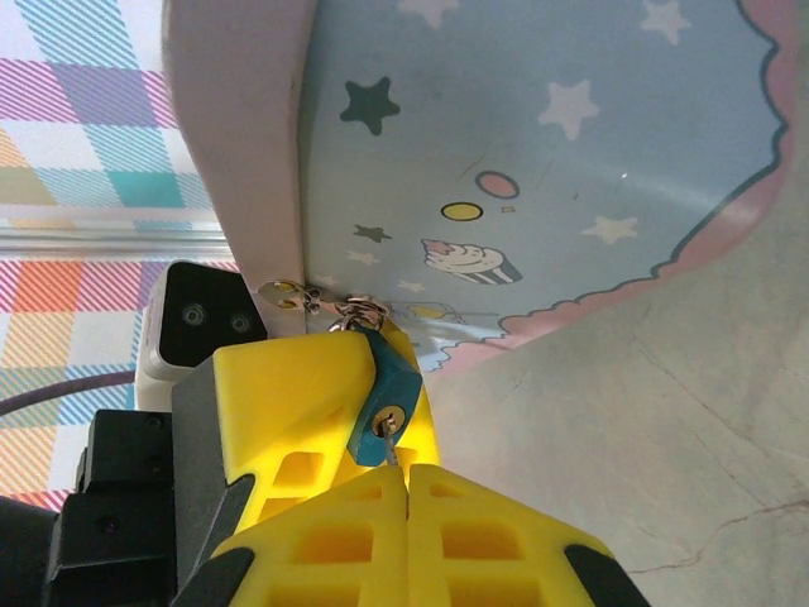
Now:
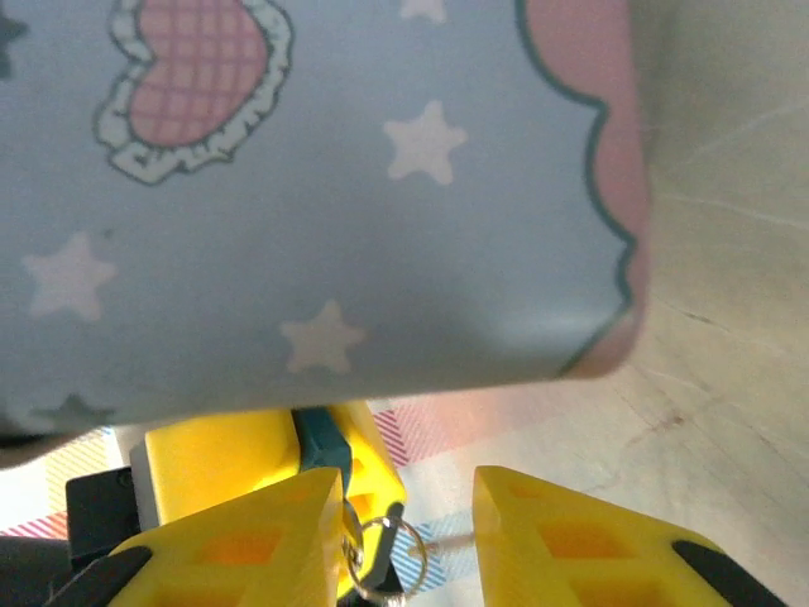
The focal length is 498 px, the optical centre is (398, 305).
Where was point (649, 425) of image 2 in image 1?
[760, 505]
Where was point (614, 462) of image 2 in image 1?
[698, 540]
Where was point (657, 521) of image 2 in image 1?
on the gripper
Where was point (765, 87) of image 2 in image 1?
out of view
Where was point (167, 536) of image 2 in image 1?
on the gripper
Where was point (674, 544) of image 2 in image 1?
on the gripper
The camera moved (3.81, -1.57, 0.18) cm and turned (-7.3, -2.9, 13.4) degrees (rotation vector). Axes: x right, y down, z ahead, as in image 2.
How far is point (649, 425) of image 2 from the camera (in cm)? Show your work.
In image 1: (760, 505)
Lens distortion: small
Without the rotation = (760, 505) rotated by (7.3, 2.9, -13.4) degrees = (818, 350)
Parallax in x = 818 - 649 = 169 px
Pixels from centre = 818 - 398 = 420 px
Depth = (focal length × move right - pixels from centre × move ahead) / parallax = (498 × 3.81 - 420 × 0.18) / 169 = (1897.38 - 75.6) / 169 = 1821.78 / 169 = 10.8 cm
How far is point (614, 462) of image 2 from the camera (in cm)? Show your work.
In image 1: (698, 540)
Lens distortion: small
Without the rotation = (698, 540) rotated by (7.3, 2.9, -13.4) degrees = (759, 397)
Parallax in x = 759 - 614 = 145 px
Pixels from centre = 759 - 398 = 361 px
Depth = (focal length × move right - pixels from centre × move ahead) / parallax = (498 × 3.81 - 361 × 0.18) / 145 = (1897.38 - 64.98) / 145 = 1832.4 / 145 = 12.6 cm
